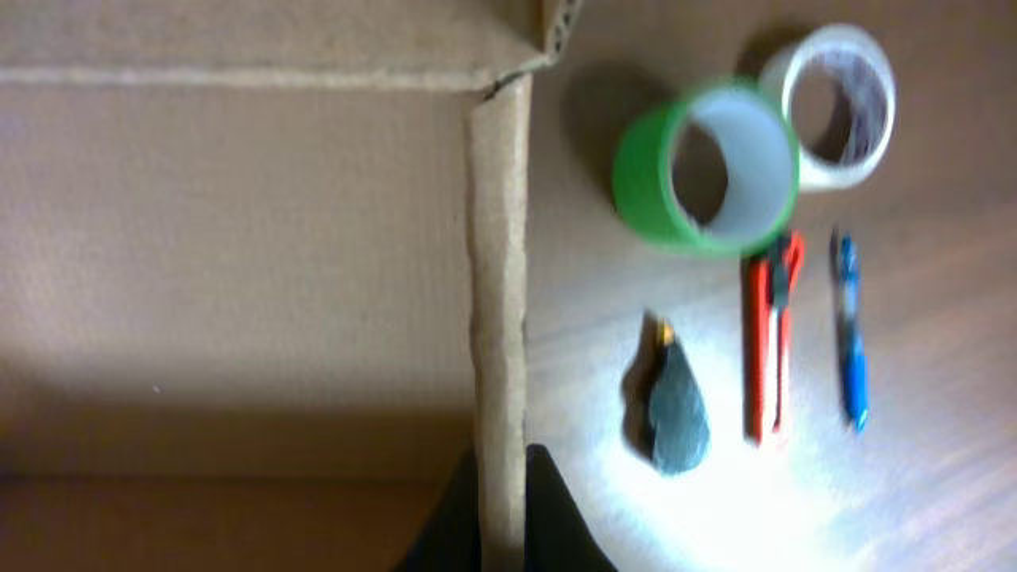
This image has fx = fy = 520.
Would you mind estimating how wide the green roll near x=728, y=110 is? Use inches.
3.9
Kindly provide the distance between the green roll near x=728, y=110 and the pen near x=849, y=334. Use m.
0.193
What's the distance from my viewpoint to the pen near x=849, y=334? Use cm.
36.6
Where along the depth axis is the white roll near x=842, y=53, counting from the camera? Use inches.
12.9
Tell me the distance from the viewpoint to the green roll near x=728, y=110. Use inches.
11.5
